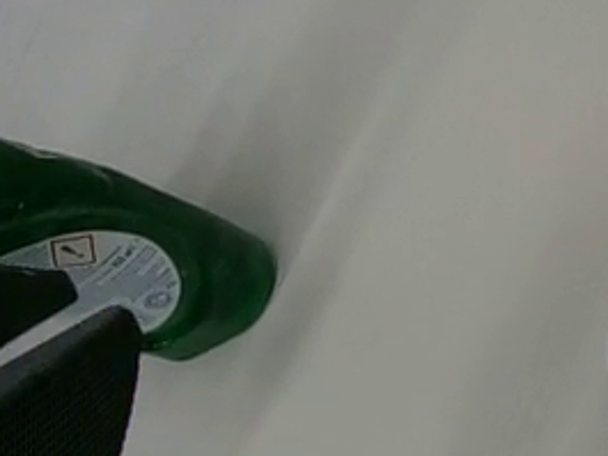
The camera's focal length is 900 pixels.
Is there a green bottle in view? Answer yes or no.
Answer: Yes.
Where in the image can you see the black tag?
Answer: No black tag visible.
